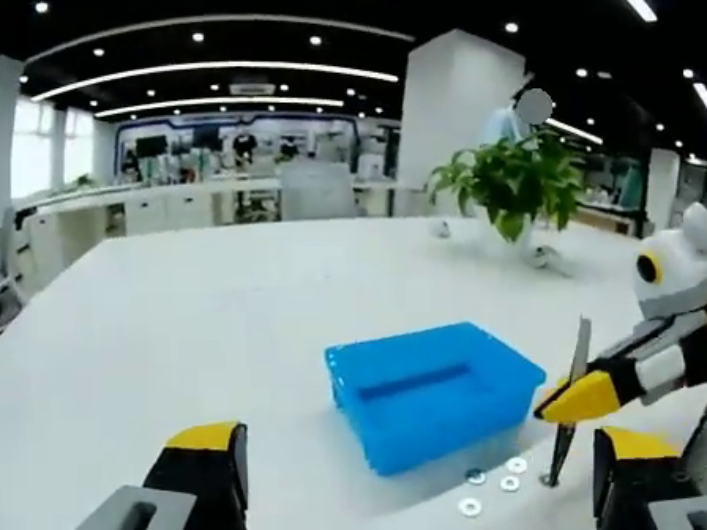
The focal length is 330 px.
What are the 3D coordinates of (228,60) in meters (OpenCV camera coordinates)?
(-1.931, -2.820, 3.840)

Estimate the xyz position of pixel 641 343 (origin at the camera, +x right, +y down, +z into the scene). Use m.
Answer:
(0.210, 0.060, 0.174)

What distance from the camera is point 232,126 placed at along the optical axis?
4.878 metres

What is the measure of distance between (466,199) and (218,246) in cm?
65.3

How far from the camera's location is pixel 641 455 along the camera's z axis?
57 mm

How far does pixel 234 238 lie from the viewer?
92.0cm

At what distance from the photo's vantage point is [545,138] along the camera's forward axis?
661mm

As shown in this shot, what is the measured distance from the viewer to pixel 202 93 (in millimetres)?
4659

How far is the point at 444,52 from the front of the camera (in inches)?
114.68

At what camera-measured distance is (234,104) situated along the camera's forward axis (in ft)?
15.798

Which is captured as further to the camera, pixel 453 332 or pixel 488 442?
pixel 453 332

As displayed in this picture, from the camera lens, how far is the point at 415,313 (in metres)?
0.496

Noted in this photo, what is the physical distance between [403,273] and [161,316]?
462 millimetres

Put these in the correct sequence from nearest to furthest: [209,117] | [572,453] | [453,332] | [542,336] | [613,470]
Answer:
1. [613,470]
2. [572,453]
3. [453,332]
4. [542,336]
5. [209,117]

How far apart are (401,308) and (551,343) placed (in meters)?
0.232

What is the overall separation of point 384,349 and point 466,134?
3153mm

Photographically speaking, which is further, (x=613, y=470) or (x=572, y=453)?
(x=572, y=453)

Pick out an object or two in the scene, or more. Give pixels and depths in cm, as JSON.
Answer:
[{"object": "potted plant", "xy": [515, 182], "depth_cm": 63.0}, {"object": "tweezers", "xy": [561, 450], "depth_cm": 16.1}, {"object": "washers", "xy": [471, 505], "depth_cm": 18.0}, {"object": "blue container", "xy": [430, 396], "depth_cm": 30.3}, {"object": "white counter", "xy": [187, 332], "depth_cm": 41.7}]
